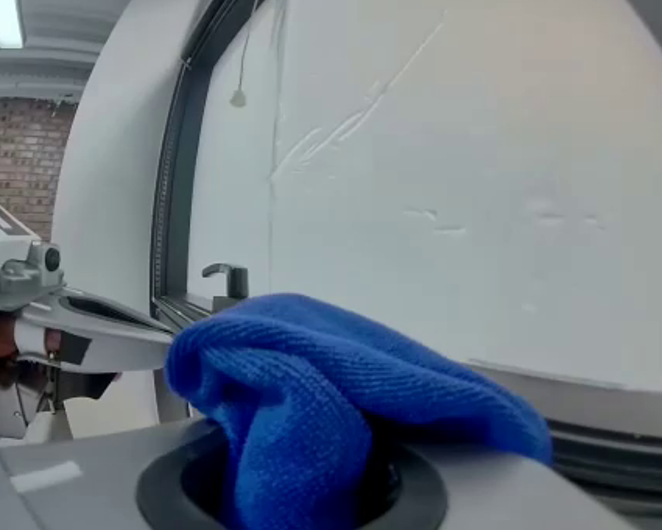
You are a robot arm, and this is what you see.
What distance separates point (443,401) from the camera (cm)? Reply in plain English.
The camera sees point (443,401) at a depth of 6.2 cm.
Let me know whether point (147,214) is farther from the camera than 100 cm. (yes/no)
No.
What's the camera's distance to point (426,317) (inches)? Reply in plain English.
The range from the camera to point (426,317) is 6.4 in.
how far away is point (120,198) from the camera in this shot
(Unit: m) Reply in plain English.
Point (120,198) has a depth from the camera of 0.494 m.
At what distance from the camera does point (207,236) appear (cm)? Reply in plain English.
The distance from the camera to point (207,236) is 46.2 cm.
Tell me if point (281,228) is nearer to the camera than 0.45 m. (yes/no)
Yes.
